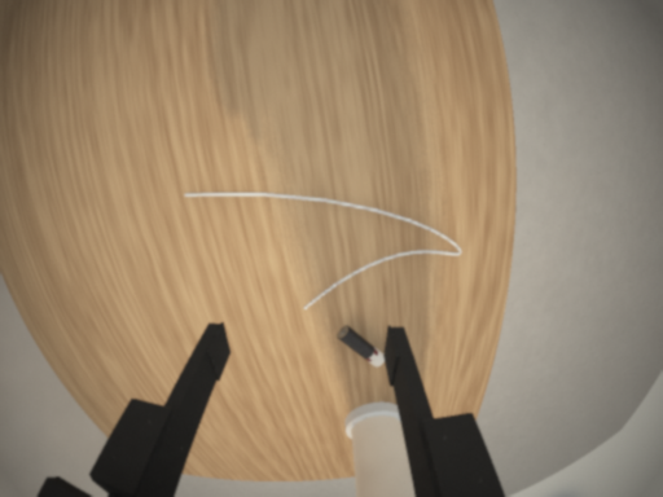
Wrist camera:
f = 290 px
[request] Please report the distance between the lens and the battery. Answer in inches. A rough figure will do. Leave out the unit.
[reply] 12
[request] to point at the point at (426, 45) how must the gripper move in left right and up down
Answer in inches. A rough figure will do. Leave out the unit. Use signs: + is right and down.
[reply] [4, -7]
[request] How far in the gripper's pointing direction does the point at (444, 312) lie beyond the fingertips in inches? A rough figure will do. Leave out the unit.
[reply] 7
[request] Please find the distance between the point at (162, 282) and the gripper's fingertips. Answer in inches. A rough figure will do. Leave out the unit.
[reply] 10
[request] Can you confirm the battery lies to the right of the end effector? Return a boolean.
[reply] True
[request] Up or down, in the image from the gripper's camera, to point the fingers at the battery?
[reply] down
[request] How far sideways must you move the gripper to be aligned with the point at (444, 312) in inches? A rough figure will do. Leave out the unit. Count right as positive.
[reply] 6
[request] Along the gripper's forward direction, how far do the fingertips have left to the point at (426, 45) in inches? A rough figure will do. Leave out the unit.
[reply] 7
